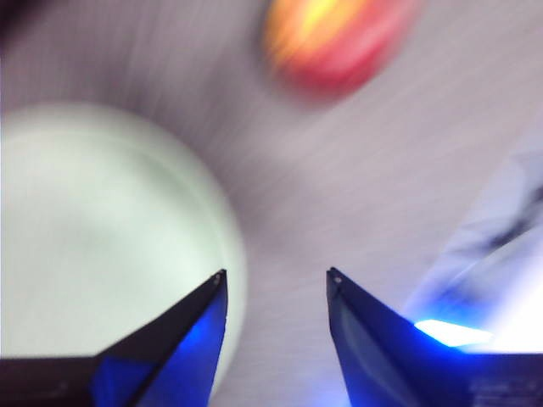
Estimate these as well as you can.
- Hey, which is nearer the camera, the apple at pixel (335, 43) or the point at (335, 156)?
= apple at pixel (335, 43)
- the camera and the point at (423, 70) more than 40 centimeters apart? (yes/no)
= No
